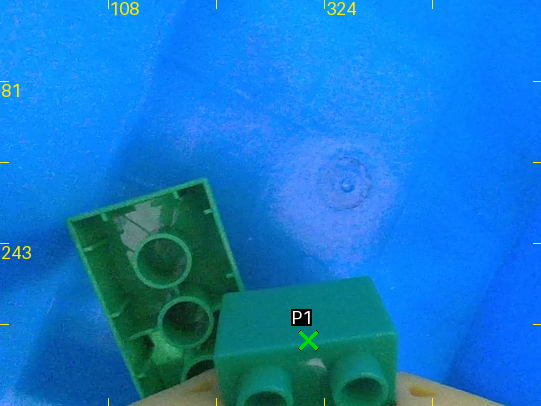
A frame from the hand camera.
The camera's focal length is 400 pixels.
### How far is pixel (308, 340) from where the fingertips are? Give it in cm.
Roughly 3.1 cm

